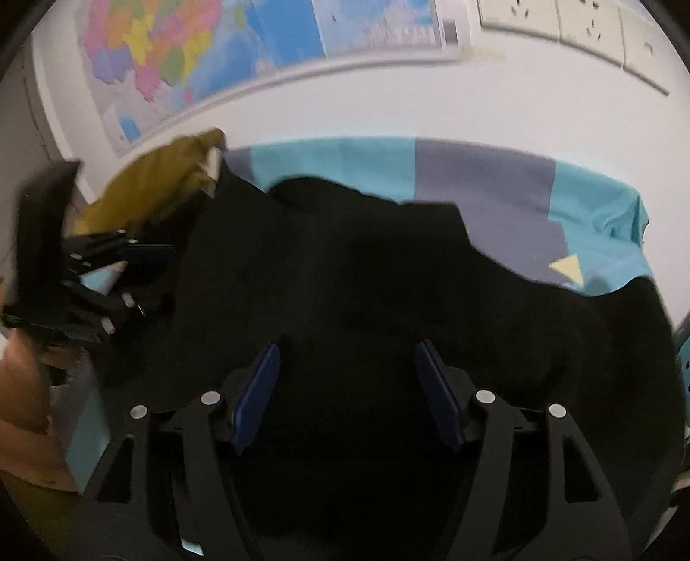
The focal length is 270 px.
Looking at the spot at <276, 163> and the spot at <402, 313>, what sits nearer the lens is the spot at <402, 313>.
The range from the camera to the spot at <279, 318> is 14.0 centimeters.
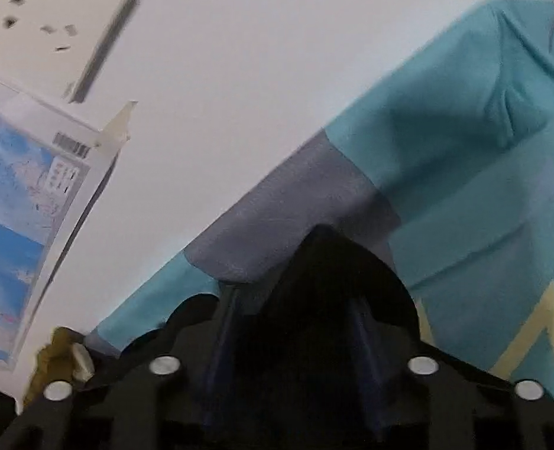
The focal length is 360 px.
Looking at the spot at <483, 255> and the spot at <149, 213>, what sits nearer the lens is the spot at <483, 255>.
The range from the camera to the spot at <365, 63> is 18.5 centimeters.
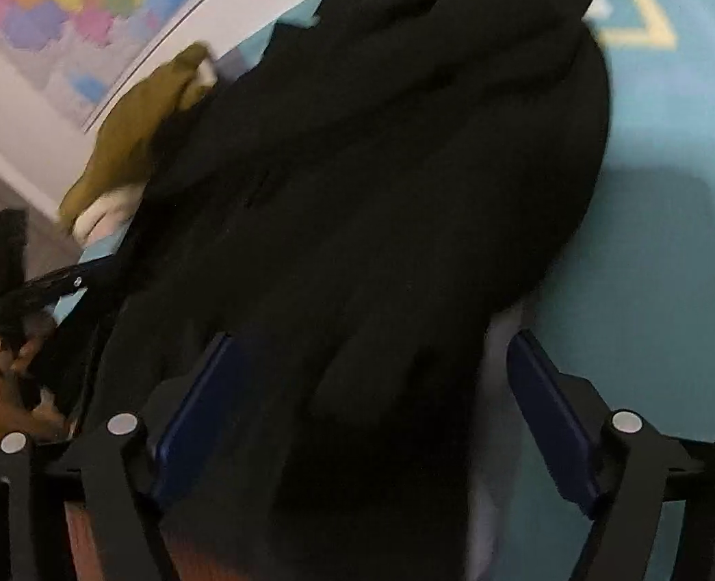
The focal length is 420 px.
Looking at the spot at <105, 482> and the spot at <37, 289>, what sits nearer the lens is the spot at <105, 482>.
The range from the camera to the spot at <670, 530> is 7.7 centimeters.
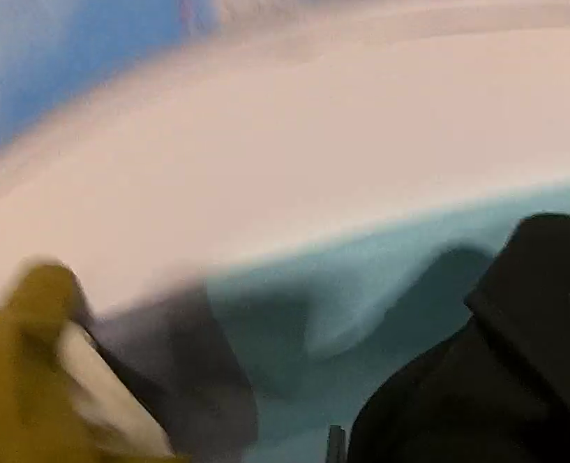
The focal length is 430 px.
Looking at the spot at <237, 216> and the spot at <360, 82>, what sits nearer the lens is the spot at <360, 82>.
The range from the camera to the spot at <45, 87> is 15.5 centimeters.
